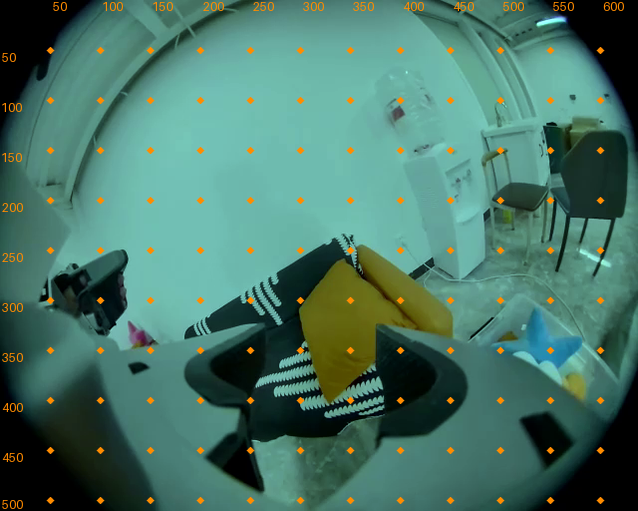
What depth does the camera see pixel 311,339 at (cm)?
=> 52.6
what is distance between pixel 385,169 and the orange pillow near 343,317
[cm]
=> 83.7
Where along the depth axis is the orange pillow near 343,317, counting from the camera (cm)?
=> 49.1
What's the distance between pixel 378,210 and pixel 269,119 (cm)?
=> 81.0
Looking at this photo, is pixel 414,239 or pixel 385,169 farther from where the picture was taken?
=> pixel 414,239
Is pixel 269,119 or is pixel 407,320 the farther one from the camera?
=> pixel 269,119
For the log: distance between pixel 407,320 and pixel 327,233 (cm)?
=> 62.1
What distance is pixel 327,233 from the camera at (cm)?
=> 86.9
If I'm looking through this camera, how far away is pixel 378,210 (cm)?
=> 85.5
